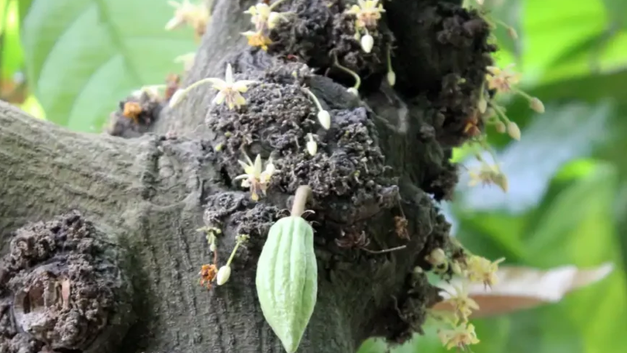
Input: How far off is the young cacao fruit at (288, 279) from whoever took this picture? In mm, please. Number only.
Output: 432
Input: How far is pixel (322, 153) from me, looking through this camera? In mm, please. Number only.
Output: 462
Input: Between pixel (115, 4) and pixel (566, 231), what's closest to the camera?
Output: pixel (115, 4)
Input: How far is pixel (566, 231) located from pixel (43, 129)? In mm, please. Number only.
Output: 427
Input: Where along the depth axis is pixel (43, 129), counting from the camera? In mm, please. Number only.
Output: 463
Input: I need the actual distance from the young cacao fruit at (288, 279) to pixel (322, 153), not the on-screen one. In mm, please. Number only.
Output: 57
